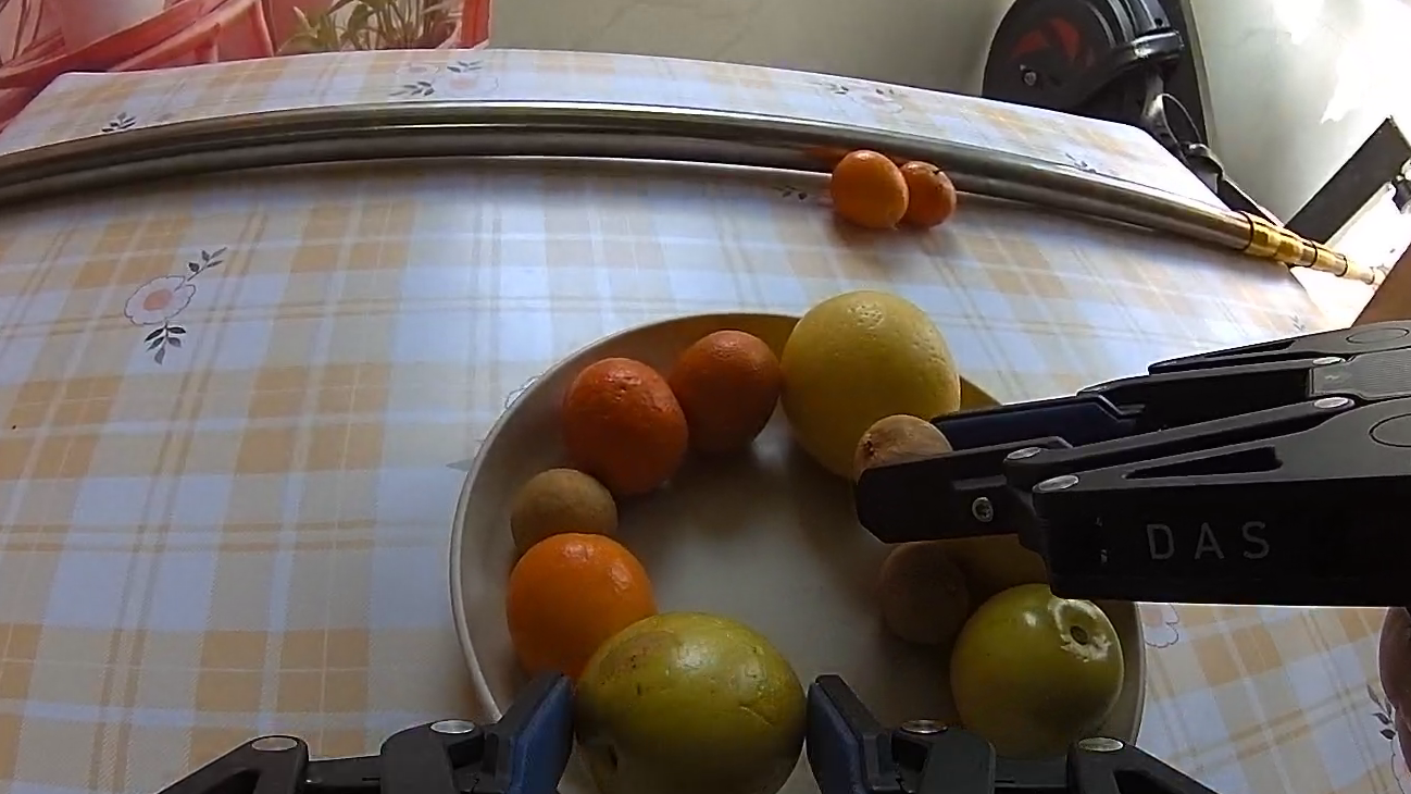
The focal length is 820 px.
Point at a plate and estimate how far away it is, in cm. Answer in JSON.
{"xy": [757, 535], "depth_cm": 24.2}
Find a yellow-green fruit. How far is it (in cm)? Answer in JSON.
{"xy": [690, 712], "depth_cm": 13.0}
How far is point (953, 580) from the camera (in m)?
0.213
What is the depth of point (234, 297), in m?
0.277
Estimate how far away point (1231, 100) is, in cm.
106.2
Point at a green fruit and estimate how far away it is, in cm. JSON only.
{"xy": [1035, 673], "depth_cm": 18.4}
